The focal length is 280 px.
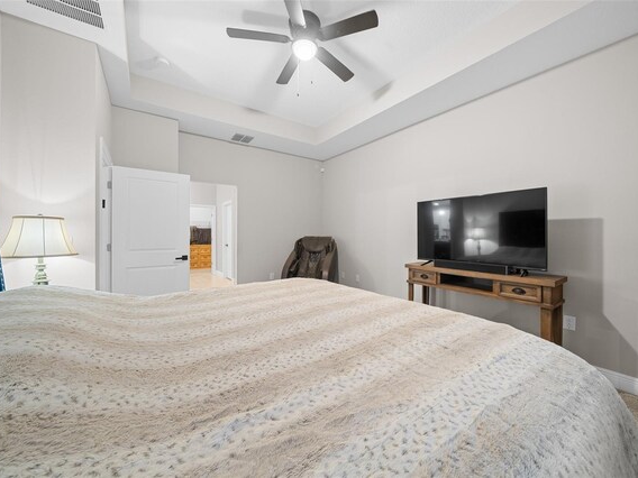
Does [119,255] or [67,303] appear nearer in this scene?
[67,303]

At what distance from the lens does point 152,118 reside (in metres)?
3.68

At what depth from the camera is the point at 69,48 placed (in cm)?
231

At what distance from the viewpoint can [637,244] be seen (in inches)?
79.2

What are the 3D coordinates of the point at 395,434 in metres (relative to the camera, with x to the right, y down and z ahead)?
(0.15, 0.38, 0.54)

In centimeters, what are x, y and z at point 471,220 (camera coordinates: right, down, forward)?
(155, -19, 275)

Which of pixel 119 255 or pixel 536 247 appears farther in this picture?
pixel 119 255

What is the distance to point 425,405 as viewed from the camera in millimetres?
630

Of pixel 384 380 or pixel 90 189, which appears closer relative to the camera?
pixel 384 380

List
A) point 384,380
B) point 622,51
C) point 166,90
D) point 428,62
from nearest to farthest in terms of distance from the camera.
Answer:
1. point 384,380
2. point 622,51
3. point 428,62
4. point 166,90

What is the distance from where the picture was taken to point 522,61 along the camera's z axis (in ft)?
7.74

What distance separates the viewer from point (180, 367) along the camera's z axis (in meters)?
0.81

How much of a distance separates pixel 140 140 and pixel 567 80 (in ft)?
15.2

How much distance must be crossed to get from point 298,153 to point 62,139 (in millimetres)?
3343

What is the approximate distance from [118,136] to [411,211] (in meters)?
3.85

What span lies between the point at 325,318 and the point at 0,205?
253 cm

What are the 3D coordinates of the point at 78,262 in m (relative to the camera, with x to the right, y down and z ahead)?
(-2.00, 0.19, 2.38)

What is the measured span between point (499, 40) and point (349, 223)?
3.10 meters

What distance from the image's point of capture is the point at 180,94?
3.51 meters

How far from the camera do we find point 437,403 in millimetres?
636

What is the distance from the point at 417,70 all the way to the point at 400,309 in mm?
2719

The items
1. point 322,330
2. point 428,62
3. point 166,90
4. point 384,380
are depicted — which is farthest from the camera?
point 166,90

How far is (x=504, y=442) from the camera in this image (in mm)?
534
